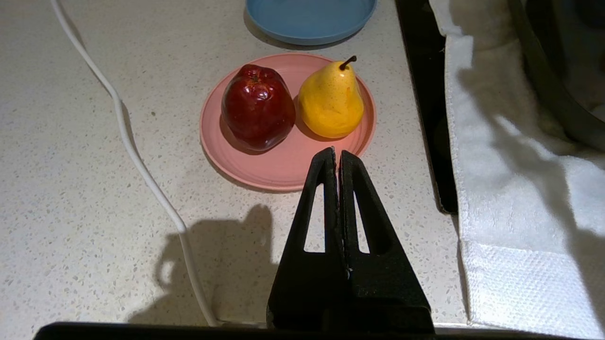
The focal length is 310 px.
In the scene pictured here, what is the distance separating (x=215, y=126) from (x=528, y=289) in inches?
13.40

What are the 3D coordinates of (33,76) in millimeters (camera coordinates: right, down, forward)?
(-377, -134, 425)

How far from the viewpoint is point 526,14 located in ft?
1.091

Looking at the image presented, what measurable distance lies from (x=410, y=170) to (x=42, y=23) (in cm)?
59.8

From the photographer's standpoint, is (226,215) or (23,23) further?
(23,23)

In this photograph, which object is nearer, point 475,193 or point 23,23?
point 475,193

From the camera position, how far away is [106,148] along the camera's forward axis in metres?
0.357

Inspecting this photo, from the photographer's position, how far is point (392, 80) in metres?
0.387

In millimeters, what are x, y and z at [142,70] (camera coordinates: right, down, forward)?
(-220, -141, 419)

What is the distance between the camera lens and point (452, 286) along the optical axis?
0.266m

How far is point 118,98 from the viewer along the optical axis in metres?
0.394

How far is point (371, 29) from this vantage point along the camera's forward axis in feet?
1.454

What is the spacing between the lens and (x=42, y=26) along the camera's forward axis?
482 mm

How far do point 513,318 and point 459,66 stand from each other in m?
0.278

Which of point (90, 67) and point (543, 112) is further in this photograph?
point (90, 67)

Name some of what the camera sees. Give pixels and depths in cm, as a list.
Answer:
- white towel (511, 189): 29.8 cm

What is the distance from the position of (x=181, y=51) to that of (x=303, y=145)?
0.242m

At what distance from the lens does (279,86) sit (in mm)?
295
